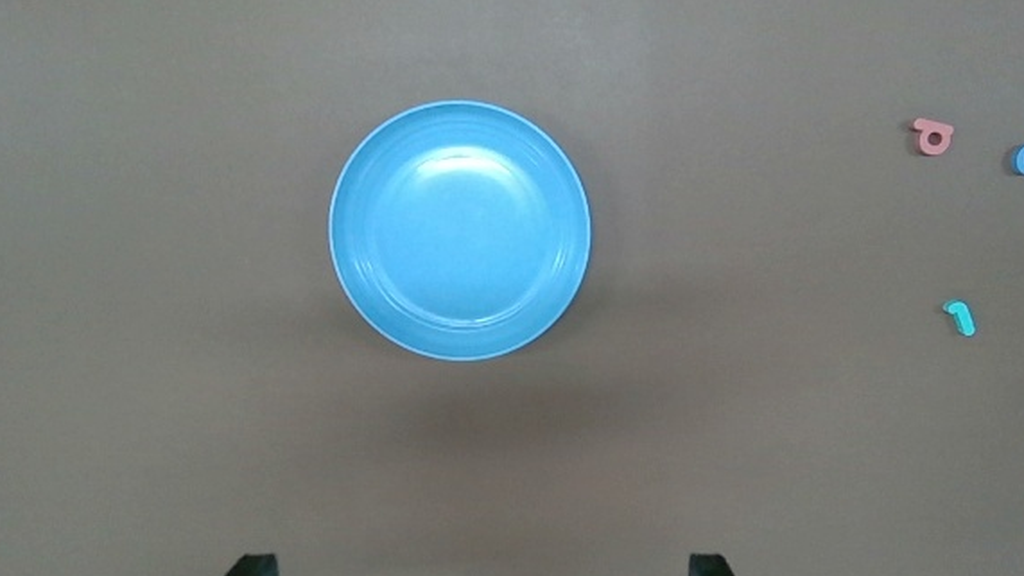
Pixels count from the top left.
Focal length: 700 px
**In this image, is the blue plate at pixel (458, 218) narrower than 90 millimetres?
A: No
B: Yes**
A

